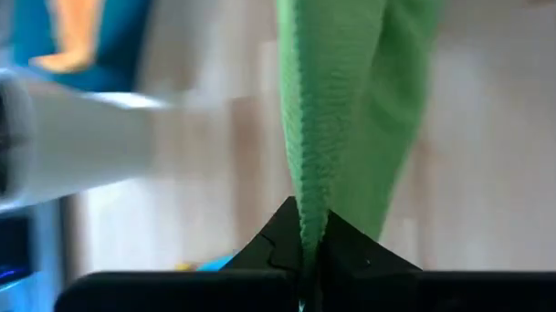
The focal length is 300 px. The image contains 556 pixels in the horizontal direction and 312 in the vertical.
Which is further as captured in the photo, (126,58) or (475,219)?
(126,58)

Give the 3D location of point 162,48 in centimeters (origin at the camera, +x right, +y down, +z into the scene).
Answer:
(-14.1, -13.1, 36.2)

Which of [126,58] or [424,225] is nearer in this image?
[424,225]

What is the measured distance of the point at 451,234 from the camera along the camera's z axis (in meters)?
0.215

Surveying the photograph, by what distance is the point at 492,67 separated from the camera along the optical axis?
0.202 meters

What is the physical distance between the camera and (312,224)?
8.3 cm

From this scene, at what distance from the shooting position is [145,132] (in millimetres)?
367

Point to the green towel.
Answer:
(306, 208)

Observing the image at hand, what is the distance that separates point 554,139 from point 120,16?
0.402m

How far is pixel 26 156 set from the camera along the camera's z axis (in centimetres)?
25.7

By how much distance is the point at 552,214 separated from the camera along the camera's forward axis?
187mm

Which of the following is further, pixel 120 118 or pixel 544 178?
pixel 120 118

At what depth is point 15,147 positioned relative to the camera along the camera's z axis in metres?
0.271

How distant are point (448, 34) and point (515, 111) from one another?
0.071 m

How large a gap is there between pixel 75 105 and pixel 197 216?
0.555 ft

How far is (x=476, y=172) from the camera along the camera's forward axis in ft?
0.679

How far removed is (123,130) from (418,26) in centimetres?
31.3

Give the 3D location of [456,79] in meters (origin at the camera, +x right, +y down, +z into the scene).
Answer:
(0.129, -0.055, 0.213)
